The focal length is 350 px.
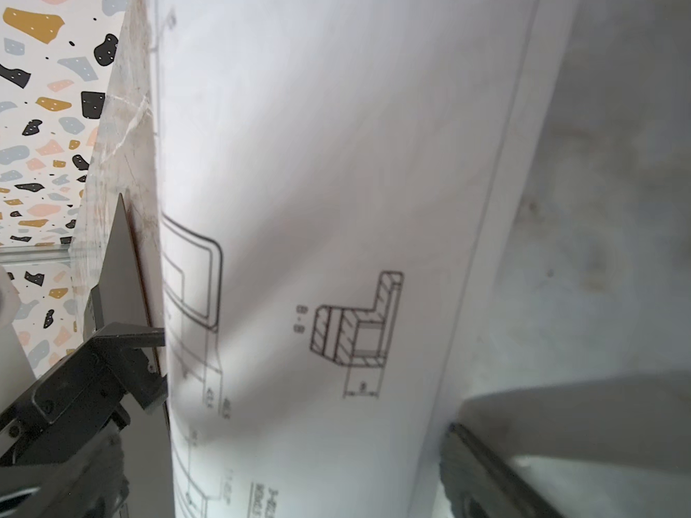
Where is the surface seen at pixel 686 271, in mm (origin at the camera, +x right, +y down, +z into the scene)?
(58, 2, 72)

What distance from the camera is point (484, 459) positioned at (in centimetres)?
8.7

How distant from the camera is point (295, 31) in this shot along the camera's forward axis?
61mm

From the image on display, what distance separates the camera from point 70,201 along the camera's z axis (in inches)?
24.36

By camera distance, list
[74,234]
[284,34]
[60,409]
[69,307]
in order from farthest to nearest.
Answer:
1. [69,307]
2. [74,234]
3. [60,409]
4. [284,34]

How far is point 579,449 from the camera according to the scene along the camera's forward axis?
0.085 meters

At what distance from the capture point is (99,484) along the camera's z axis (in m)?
0.074

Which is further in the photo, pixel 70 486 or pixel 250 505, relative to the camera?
pixel 250 505

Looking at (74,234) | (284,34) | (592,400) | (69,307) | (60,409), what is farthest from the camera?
(69,307)

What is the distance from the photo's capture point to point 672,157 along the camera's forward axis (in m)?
0.072

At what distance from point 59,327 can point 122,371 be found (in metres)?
0.764

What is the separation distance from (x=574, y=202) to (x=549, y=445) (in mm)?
51

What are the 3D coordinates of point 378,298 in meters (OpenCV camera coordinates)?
(0.007, 0.009, 0.086)

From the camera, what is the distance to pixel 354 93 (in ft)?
0.213

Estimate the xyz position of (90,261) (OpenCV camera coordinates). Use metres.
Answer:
(-0.431, 0.006, 0.522)

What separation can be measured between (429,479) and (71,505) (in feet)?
0.292

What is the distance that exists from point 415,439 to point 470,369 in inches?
0.89

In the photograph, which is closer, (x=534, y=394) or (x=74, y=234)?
(x=534, y=394)

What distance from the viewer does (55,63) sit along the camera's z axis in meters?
0.362

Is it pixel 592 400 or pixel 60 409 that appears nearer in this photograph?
pixel 592 400

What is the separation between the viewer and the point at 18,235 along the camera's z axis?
26.11 inches

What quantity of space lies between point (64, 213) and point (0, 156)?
21.9cm

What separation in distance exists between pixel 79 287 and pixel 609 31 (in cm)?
85.4
